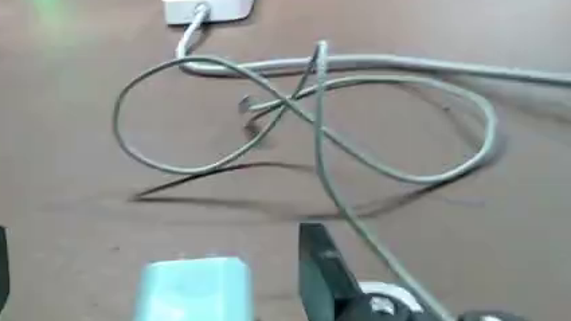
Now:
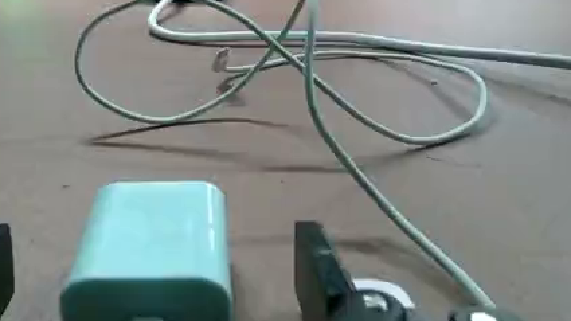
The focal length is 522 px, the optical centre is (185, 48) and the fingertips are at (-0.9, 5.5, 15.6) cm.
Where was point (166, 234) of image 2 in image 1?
[200, 314]
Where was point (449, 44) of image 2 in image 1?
[465, 63]
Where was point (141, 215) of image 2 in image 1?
[179, 296]
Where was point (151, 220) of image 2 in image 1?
[187, 301]
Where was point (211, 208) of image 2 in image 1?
[237, 286]
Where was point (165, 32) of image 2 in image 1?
[195, 68]
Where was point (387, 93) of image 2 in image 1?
[403, 123]
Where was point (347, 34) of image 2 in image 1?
[368, 57]
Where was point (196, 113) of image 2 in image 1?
[226, 162]
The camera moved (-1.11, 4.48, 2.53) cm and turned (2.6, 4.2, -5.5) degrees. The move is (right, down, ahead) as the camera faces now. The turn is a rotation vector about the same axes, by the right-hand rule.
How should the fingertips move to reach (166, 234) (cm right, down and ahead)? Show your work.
Match in image 1: (200, 314)
Lens distortion: small
Corrected for the turn = (200, 314) rotated by (-2.6, -4.2, 5.5) degrees = (134, 344)
Shift in y = 344 − 234 = 110 px
Pixels from centre = 344 − 48 = 296 px
Depth = (focal length × move down − pixels from centre × move ahead) / shift = (522 × 4.48 − 296 × 2.53) / 110 = (2338.56 − 748.88) / 110 = 1589.68 / 110 = 14.5 cm
Right of the camera = (x − centre x) × depth / focal length = (166 − 185) × 14.5 / 522 = -0.5 cm
Down from the camera = (y − centre y) × depth / focal length = (234 − 48) × 14.5 / 522 = 5.2 cm
From the fingertips = (right, down, depth) − fingertips = (-0.5, 5.2, 14.5) − (-0.9, 5.5, 15.6) = (0.4, -0.3, -1.1) cm
Is that point where the fingertips would close? yes
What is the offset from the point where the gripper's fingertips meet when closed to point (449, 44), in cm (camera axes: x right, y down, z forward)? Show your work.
Match in image 1: (465, 63)
Lens distortion: small
Corrected for the turn = (465, 63) rotated by (-2.6, -4.2, 5.5) degrees = (415, 110)
Shift in y = 110 − 44 = 66 px
Pixels from centre = 110 − 48 = 62 px
Depth = (focal length × move down − pixels from centre × move ahead) / shift = (522 × 4.48 − 62 × 2.53) / 66 = (2338.56 − 156.86) / 66 = 2181.7 / 66 = 33.1 cm
Right of the camera = (x − centre x) × depth / focal length = (449 − 185) × 33.1 / 522 = 16.7 cm
Down from the camera = (y − centre y) × depth / focal length = (44 − 48) × 33.1 / 522 = -0.3 cm
From the fingertips = (right, down, depth) − fingertips = (16.7, -0.3, 33.1) − (-0.9, 5.5, 15.6) = (17.6, -5.8, 17.5) cm
Is that point where the fingertips would close? no
